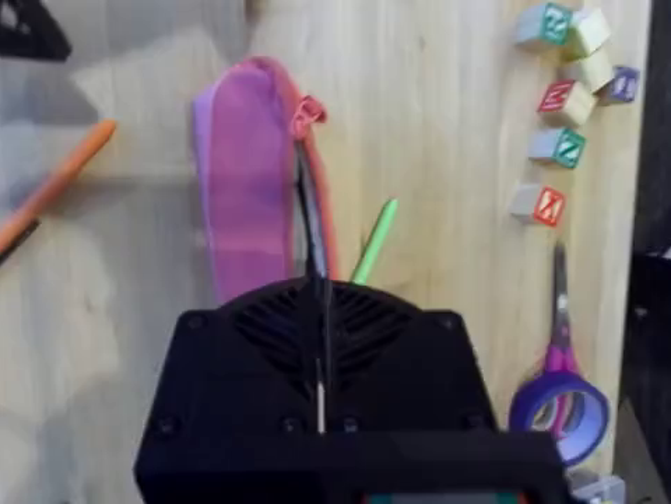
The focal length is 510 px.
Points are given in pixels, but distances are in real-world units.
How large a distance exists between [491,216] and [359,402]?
1.217ft

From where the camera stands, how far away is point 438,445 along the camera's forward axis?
112mm

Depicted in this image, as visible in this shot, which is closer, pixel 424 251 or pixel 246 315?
pixel 246 315

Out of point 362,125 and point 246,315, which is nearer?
point 246,315

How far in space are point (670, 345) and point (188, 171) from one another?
2128 mm

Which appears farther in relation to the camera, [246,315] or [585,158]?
[585,158]

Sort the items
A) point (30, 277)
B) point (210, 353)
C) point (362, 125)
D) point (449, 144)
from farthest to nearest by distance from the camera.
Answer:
1. point (449, 144)
2. point (362, 125)
3. point (30, 277)
4. point (210, 353)

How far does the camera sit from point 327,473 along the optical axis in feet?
0.36

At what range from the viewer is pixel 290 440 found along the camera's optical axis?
114mm

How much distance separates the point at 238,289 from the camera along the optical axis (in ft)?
1.12

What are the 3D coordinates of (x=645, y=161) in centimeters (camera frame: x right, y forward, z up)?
(102.5, 173.1, 30.0)

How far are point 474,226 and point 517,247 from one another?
5.6cm

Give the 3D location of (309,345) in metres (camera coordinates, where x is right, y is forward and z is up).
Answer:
(-0.008, 0.163, -0.030)

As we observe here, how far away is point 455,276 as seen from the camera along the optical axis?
469mm

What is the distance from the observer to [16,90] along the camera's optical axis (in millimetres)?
310

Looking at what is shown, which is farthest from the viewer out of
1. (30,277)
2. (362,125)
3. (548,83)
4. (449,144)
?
(548,83)

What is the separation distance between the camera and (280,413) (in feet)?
0.43

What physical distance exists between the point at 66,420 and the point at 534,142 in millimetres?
449

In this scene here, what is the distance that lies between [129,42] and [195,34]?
4.4 cm

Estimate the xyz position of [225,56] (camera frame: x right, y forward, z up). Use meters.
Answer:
(-0.078, 0.357, 0.138)

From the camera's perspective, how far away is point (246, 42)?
361 millimetres

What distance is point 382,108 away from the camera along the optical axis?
0.41 m

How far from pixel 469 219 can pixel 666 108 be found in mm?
1660
